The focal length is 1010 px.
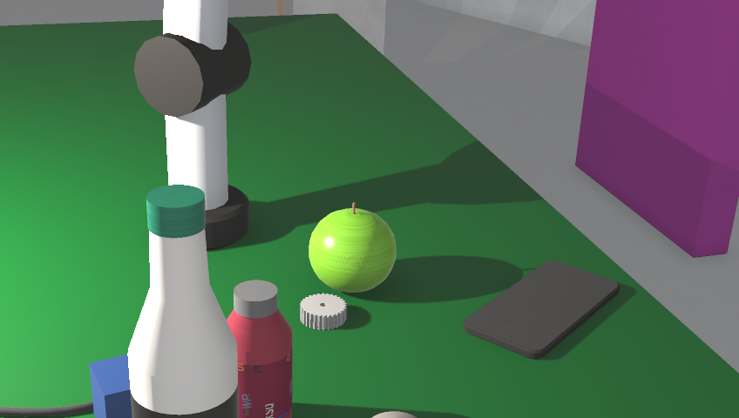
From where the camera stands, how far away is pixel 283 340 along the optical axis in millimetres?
686

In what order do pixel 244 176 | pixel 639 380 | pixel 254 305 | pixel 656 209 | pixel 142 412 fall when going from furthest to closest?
pixel 656 209
pixel 244 176
pixel 639 380
pixel 254 305
pixel 142 412

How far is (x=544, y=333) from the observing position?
84.0 centimetres

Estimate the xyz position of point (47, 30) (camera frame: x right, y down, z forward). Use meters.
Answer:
(-0.538, -0.298, 1.682)

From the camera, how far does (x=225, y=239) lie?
973mm

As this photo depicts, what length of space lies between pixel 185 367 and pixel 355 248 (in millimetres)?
346

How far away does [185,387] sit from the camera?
537 millimetres

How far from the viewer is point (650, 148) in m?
2.51

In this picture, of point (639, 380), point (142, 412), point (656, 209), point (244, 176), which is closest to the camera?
point (142, 412)

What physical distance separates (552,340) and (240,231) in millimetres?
330

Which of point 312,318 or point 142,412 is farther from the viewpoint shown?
point 312,318

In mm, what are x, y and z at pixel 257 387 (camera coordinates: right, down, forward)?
(-77, 122, 688)

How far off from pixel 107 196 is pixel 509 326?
1.560ft

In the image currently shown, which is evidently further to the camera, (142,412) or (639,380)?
(639,380)

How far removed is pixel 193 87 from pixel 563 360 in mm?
400

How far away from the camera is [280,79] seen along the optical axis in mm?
1482

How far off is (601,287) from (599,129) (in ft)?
6.23

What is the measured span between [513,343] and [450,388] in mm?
79

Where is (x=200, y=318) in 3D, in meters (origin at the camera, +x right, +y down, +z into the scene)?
(-0.090, 0.058, 0.536)

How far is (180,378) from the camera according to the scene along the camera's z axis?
0.53 m

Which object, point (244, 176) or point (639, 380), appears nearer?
point (639, 380)

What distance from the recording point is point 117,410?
0.69 metres

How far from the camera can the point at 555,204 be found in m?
2.65
